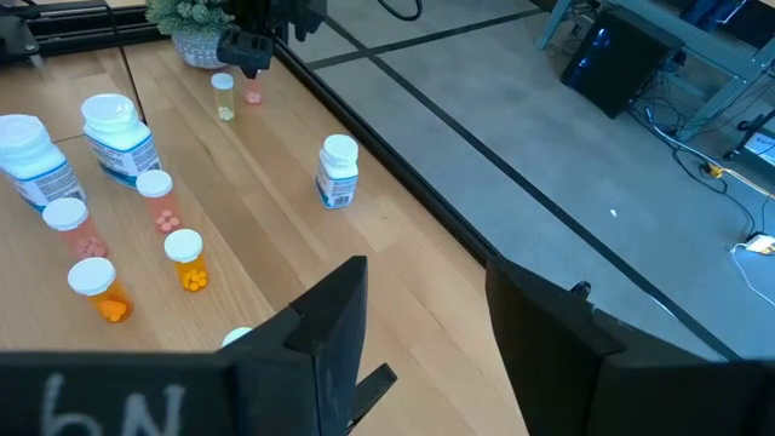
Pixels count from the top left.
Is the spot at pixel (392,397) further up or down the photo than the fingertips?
The spot at pixel (392,397) is further down in the photo.
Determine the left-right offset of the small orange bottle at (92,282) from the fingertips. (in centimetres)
Something like 21.5 cm left.
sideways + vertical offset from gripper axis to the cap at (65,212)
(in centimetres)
Shift 25.7 cm left and 4.5 cm down.
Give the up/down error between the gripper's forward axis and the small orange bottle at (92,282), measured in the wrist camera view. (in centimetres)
Offset is 8.1 cm down.
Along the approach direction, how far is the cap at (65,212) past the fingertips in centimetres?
Looks like 17.9 cm.
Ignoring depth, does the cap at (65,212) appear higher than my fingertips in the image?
Yes.
